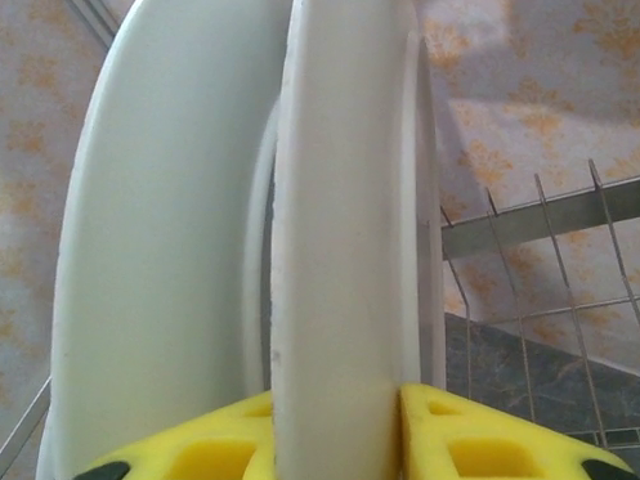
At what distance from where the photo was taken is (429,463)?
0.209ft

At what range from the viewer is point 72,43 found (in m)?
0.758

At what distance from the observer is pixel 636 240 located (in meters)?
0.404

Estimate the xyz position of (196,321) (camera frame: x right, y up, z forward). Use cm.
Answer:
(-2.3, -1.5, 9.5)

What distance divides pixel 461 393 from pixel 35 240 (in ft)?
2.135

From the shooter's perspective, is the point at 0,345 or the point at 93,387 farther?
the point at 0,345

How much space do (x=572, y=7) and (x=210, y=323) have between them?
1.044 ft

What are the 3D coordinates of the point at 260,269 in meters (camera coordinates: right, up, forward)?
(-0.013, -0.006, 0.110)

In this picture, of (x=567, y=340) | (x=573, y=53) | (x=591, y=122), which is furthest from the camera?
(x=567, y=340)

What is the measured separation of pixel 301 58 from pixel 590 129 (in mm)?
360

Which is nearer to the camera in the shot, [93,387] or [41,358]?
[93,387]

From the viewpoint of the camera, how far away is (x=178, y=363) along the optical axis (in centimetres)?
9.1

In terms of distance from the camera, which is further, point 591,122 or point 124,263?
point 591,122

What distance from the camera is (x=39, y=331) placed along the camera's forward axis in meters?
0.806

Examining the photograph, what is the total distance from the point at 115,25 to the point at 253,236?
782mm

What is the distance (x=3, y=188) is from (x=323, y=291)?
2.678 feet

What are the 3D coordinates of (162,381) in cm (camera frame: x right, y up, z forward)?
(-2.7, -2.4, 8.8)

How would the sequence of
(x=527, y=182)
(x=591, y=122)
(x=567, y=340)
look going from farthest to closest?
(x=567, y=340) > (x=527, y=182) > (x=591, y=122)

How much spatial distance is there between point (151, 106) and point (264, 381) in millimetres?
60

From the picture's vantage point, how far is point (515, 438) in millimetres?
69

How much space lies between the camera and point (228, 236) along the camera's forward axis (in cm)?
10.5

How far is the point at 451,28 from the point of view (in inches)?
14.82

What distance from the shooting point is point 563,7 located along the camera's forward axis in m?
0.306
